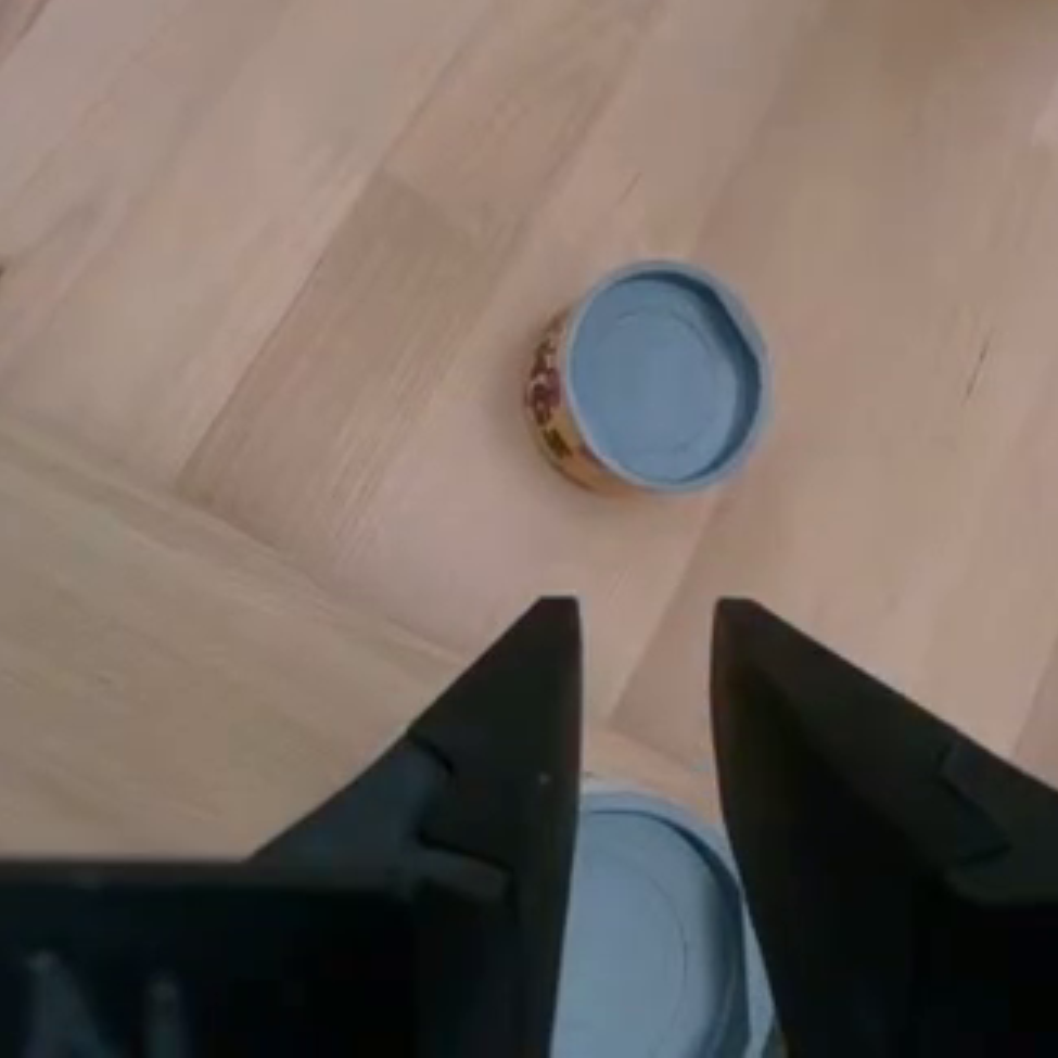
[request] Please determine how far apart the blue-topped can @ [636, 913] and the low pale-blue-topped can @ [646, 379] are. (in cm) Use a full sentence.
[reply] Between the blue-topped can @ [636, 913] and the low pale-blue-topped can @ [646, 379], the distance is 16 cm.
[request] Confirm or deny: the low pale-blue-topped can @ [646, 379] is wider than 2.9 cm.
[reply] yes
[request] Could you estimate how far the blue-topped can @ [636, 913] is from the camera in cm? Use a full sentence.
[reply] From the look of it, the blue-topped can @ [636, 913] is 17 cm from the camera.
[request] Quick one: depth of the low pale-blue-topped can @ [646, 379] in cm? Use a full sentence.
[reply] In camera coordinates, the low pale-blue-topped can @ [646, 379] has a depth of 30 cm.
